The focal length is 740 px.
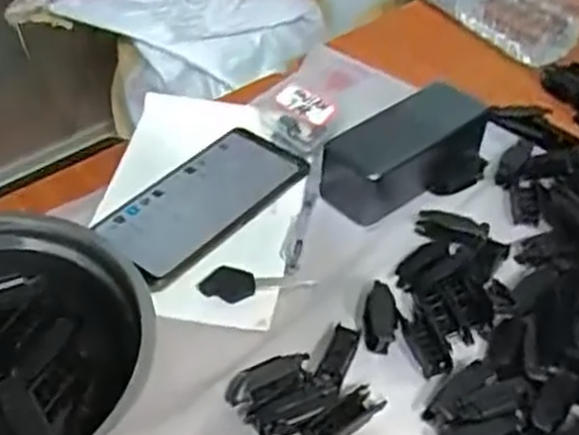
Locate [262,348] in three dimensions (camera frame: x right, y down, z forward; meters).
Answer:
(-0.017, 0.081, 0.453)

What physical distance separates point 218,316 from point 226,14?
30.12 inches

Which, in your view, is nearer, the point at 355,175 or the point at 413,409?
the point at 413,409

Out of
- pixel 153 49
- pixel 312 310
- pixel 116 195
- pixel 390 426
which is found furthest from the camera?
pixel 153 49

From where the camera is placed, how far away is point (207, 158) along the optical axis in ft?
1.882

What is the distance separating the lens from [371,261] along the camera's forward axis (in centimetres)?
51.7

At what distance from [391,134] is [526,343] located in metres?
0.182

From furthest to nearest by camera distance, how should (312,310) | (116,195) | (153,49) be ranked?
1. (153,49)
2. (116,195)
3. (312,310)

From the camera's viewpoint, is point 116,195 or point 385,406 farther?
point 116,195

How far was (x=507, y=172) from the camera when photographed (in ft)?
1.890

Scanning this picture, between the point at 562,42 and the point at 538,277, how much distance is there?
0.869 feet

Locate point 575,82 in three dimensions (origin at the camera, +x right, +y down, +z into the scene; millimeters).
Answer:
(239, -112, 658)

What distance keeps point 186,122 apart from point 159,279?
0.152m

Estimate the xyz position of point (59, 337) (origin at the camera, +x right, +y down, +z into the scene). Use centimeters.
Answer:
(-13.7, 7.1, 42.7)

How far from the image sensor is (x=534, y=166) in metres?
0.575

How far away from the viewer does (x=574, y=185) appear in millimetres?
553

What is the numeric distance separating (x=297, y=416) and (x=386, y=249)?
0.516ft

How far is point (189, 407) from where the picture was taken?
42.2 centimetres

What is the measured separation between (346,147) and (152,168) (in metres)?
0.144

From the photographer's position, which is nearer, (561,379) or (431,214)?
(561,379)

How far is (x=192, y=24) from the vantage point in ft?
3.717

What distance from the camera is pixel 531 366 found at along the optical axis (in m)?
0.442

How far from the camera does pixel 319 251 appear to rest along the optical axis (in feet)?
1.715
